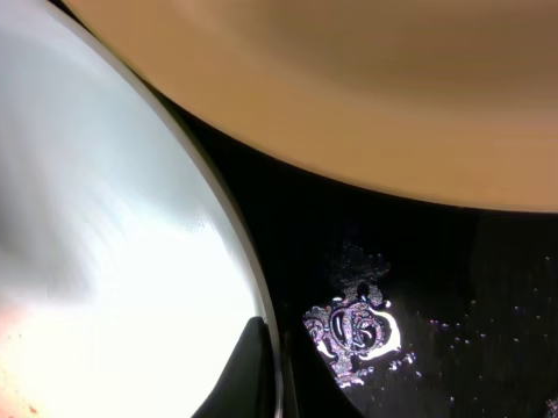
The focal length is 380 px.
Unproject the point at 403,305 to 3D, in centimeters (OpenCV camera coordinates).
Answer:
(3.1, 2.4, 9.5)

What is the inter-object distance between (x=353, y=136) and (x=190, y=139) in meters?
0.036

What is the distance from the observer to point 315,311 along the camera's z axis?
0.096m

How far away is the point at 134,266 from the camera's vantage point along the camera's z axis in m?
0.098

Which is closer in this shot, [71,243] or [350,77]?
[350,77]

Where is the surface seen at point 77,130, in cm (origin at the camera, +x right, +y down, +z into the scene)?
(-4.8, -1.9, 8.7)

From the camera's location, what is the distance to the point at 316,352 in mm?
72

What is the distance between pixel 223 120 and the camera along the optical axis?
7.6 cm

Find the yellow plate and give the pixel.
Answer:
(421, 94)

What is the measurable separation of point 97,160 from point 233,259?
4.0 cm

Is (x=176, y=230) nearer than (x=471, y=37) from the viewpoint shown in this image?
No

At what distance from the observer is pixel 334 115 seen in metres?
0.075

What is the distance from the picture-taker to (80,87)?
84 mm

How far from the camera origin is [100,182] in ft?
0.297

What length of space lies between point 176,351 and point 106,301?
2.5cm

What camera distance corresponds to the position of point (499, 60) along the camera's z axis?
7.0 cm
